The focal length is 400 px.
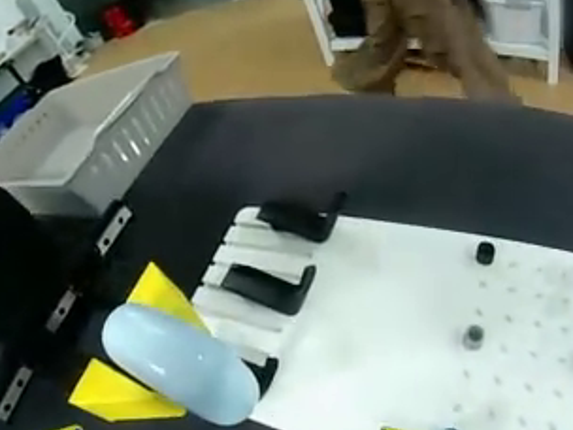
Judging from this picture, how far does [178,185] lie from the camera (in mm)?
406

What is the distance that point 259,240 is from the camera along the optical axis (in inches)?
12.21

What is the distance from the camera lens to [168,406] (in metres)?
0.128

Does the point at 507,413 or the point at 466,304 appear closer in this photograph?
the point at 507,413

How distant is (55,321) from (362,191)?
0.242 metres

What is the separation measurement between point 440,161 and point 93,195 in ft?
1.128

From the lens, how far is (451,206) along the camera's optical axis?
0.933ft

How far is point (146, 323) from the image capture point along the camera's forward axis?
11.0 centimetres

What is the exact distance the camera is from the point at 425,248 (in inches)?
10.33

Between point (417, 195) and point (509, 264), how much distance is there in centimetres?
9.3

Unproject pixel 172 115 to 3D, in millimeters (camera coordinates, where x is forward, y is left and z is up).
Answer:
(495, 143, 133)

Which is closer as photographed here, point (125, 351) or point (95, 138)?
point (125, 351)

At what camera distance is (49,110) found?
2.025 feet

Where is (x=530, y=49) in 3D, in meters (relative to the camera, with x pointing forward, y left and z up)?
(1.488, -1.125, 0.820)

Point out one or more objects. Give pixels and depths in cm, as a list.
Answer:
- case (178, 364): 10.4 cm

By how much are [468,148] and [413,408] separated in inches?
8.90

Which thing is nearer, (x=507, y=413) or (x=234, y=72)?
(x=507, y=413)

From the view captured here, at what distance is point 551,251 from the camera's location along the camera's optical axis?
22.8 centimetres
